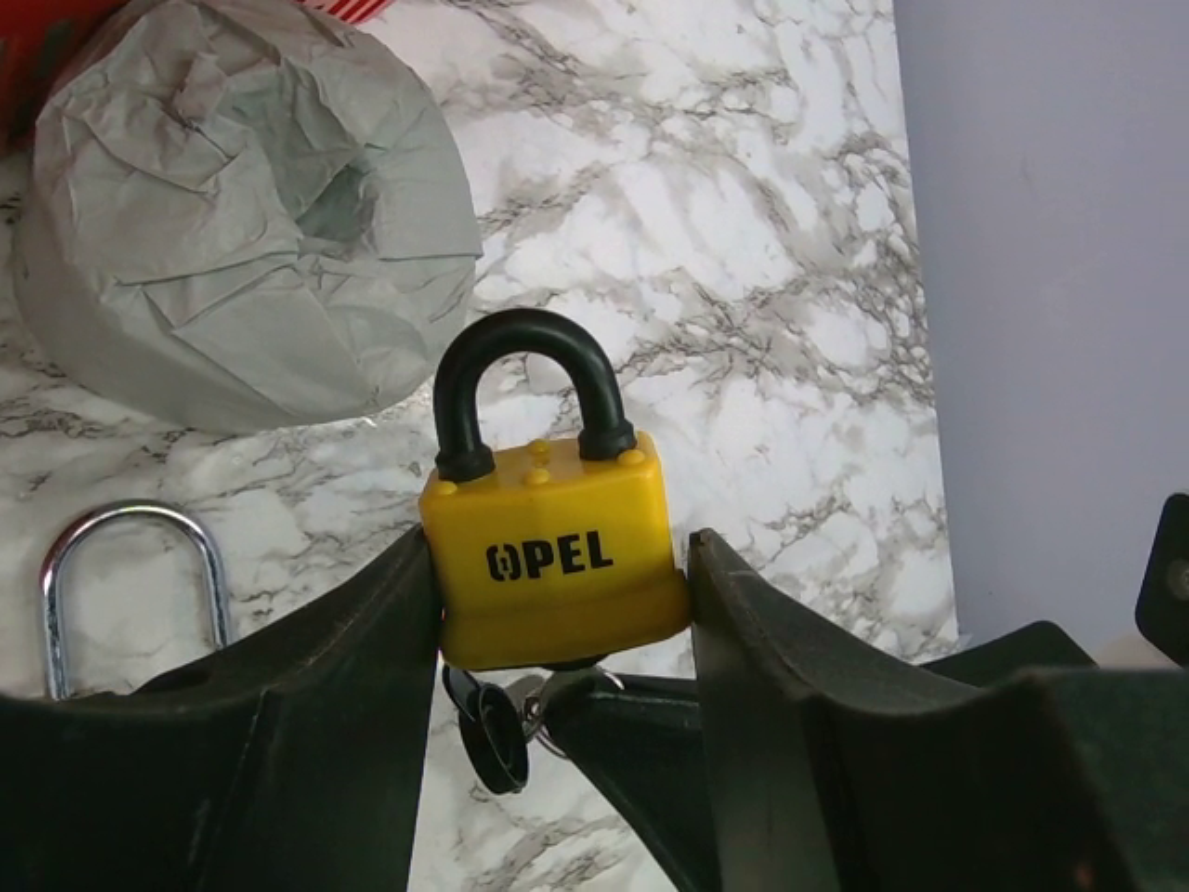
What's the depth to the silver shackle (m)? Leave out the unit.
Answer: 0.232
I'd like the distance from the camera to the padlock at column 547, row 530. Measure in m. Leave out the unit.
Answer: 0.124
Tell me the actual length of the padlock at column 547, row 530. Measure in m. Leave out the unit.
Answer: 0.063
